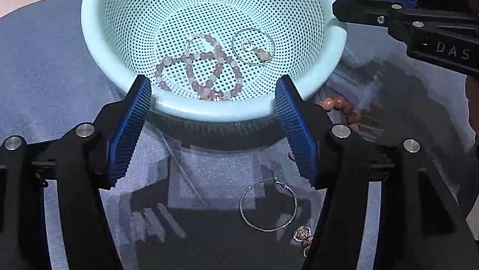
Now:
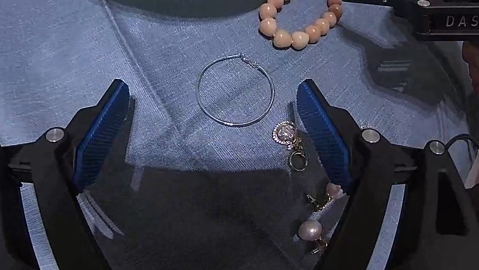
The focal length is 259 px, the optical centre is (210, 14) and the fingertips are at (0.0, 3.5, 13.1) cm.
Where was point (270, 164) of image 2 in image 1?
[288, 251]
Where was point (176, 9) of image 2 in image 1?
[224, 145]
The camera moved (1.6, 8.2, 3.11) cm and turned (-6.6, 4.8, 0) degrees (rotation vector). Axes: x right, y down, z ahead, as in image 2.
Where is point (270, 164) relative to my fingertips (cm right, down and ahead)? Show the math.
In image 1: (288, 251)
Lens distortion: too large to triangulate
Estimated depth ≈ 11.3 cm
Right of the camera ≈ 3.0 cm
Down from the camera ≈ 7.6 cm
Offset = (right, down, depth) − fingertips = (3.0, 7.6, 11.3) − (0.0, 3.5, 13.1) = (3.0, 4.1, -1.8) cm
Would the fingertips close on that exact spot? no
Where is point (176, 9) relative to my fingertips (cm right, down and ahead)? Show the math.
In image 1: (224, 145)
Lens distortion: too large to triangulate
Estimated depth ≈ 16.5 cm
Right of the camera = (x − centre x) × depth / focal length = (176 − 210) × 16.5 / 259 = -2.2 cm
Down from the camera = (y − centre y) × depth / focal length = (9 − 14) × 16.5 / 259 = -0.3 cm
Offset = (right, down, depth) − fingertips = (-2.2, -0.3, 16.5) − (0.0, 3.5, 13.1) = (-2.2, -3.8, 3.4) cm
Would the fingertips close on that exact spot? no
